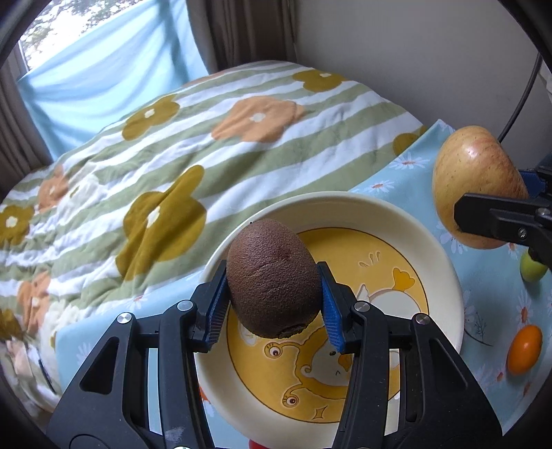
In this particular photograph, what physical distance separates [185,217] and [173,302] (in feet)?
0.916

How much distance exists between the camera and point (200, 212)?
1.385 feet

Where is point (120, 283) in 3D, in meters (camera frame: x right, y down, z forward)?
(-0.343, 0.162, 0.362)

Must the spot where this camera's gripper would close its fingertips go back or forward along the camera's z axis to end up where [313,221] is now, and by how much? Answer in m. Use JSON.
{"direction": "forward", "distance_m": 0.043}

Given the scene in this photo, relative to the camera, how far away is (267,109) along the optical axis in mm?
619

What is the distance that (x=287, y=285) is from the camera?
0.290 feet

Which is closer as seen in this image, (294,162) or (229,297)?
(229,297)

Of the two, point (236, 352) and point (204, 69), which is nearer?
point (236, 352)

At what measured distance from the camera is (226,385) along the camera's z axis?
0.103 meters

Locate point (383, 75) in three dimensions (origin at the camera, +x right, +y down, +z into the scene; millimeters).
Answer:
(473, -589, 697)

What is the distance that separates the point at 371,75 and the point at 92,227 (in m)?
1.209

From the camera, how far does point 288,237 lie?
0.106 m

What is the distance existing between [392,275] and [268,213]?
11.5 cm

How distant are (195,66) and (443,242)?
143.2 cm

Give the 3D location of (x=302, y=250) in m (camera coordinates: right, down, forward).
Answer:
(0.014, 0.019, 0.103)

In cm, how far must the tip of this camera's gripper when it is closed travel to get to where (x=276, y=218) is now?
4.4

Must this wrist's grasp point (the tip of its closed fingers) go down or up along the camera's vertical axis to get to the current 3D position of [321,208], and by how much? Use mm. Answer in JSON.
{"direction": "up", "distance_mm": 37}

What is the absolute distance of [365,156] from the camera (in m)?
0.479

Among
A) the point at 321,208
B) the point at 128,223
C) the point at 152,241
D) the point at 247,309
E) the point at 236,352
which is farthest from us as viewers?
the point at 128,223

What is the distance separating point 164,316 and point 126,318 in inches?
0.69

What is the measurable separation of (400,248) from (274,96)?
0.692 m

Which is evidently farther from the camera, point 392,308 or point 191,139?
point 191,139

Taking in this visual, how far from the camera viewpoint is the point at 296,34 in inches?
36.73

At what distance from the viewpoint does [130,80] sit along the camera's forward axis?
836mm

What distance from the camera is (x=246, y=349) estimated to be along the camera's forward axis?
0.130 m

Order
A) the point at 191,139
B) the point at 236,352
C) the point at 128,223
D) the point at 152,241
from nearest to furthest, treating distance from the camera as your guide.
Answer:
1. the point at 236,352
2. the point at 152,241
3. the point at 128,223
4. the point at 191,139

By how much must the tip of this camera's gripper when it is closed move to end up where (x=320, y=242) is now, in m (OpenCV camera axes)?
(0.039, -0.009, 0.043)
